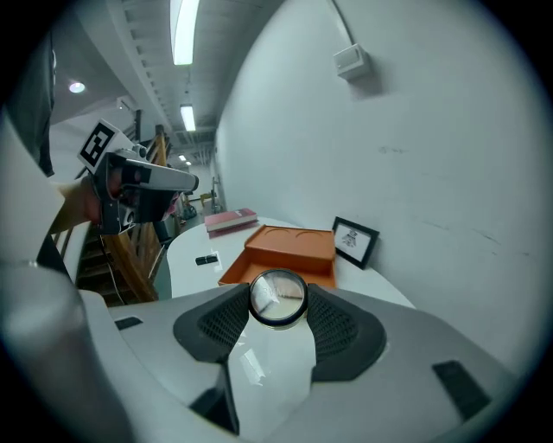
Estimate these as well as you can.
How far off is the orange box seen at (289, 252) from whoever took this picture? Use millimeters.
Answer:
Approx. 324mm
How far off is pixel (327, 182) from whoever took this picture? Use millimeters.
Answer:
Approx. 440mm
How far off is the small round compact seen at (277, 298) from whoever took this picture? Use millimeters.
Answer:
Approx. 94mm
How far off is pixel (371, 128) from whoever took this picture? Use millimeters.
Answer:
Approx. 256mm
